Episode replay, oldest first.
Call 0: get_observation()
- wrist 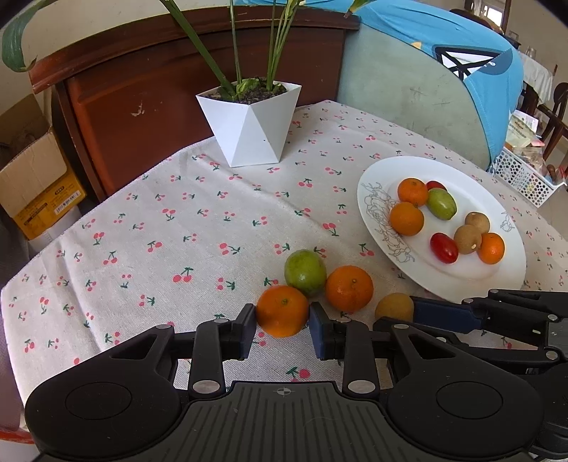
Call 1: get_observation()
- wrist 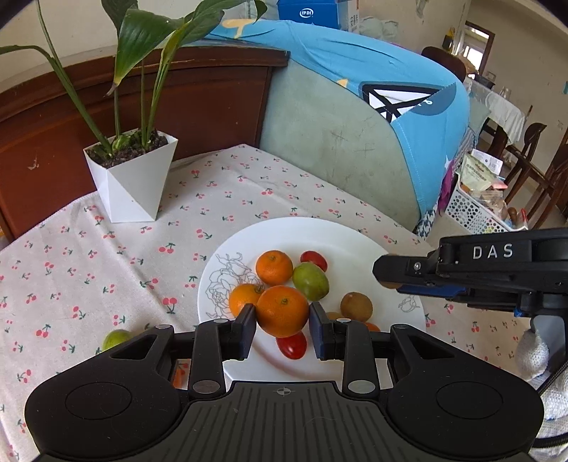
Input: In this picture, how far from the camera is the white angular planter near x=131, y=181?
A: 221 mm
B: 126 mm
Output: A
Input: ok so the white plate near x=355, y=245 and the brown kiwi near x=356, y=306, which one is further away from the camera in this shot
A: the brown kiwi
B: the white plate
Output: B
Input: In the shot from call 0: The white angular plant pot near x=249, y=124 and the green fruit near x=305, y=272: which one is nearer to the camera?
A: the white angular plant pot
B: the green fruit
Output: B
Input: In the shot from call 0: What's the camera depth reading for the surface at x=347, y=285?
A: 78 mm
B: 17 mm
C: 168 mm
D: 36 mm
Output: C
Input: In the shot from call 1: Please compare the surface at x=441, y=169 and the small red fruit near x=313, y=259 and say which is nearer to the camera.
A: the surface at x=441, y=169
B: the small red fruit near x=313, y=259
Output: B
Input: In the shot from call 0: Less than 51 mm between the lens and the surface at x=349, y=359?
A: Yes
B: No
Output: B
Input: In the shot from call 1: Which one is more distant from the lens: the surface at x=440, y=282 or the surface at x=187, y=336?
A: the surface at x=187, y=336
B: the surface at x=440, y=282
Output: B
